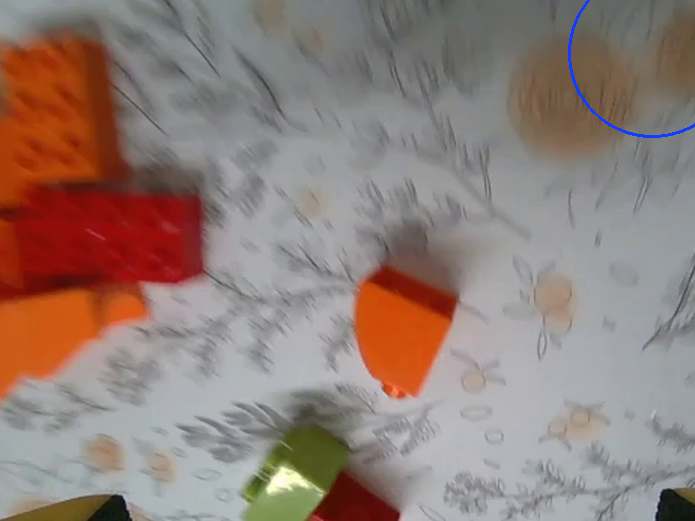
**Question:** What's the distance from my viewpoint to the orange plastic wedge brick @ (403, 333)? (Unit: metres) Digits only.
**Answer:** 0.183

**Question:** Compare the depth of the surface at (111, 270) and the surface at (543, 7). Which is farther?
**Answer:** surface at (111, 270)

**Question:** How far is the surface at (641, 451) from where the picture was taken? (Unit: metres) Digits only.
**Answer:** 0.199

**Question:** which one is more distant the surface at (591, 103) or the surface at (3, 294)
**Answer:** surface at (3, 294)

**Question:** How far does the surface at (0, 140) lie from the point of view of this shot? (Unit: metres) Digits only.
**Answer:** 0.226

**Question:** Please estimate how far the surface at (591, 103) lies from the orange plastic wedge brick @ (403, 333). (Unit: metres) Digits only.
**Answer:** 0.096

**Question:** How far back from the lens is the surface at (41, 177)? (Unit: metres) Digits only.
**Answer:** 0.220

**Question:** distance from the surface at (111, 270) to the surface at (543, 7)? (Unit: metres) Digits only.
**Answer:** 0.173

